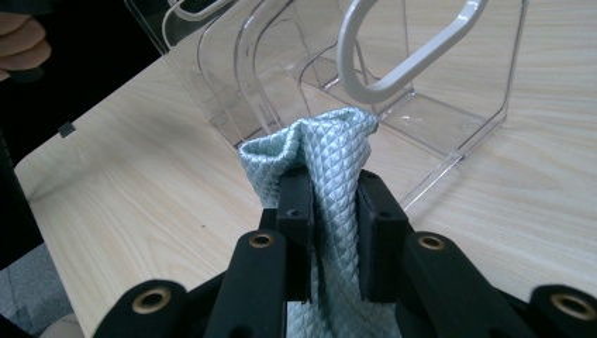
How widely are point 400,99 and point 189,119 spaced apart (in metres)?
0.239

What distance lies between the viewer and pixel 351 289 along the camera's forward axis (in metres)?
0.082

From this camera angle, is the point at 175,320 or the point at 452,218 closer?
the point at 175,320

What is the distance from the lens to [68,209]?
1.057 feet

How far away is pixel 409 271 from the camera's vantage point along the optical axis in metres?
0.063

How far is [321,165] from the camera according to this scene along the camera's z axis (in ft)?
0.295

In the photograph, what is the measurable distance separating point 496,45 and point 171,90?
0.393m

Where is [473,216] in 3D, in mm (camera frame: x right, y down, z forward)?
(100, 27, 173)

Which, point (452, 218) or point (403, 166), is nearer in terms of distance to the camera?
point (452, 218)

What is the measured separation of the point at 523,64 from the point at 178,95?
15.22 inches

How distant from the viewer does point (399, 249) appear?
0.072 m

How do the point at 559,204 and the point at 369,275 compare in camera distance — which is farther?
the point at 559,204

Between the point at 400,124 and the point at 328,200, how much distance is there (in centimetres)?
17.4

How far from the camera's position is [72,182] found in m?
0.357

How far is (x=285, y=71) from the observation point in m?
0.363

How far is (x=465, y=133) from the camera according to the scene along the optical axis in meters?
0.213

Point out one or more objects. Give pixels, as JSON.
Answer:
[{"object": "oval handle cut-out", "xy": [394, 64]}]

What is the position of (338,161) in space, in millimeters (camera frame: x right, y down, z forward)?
(12, -2, 88)
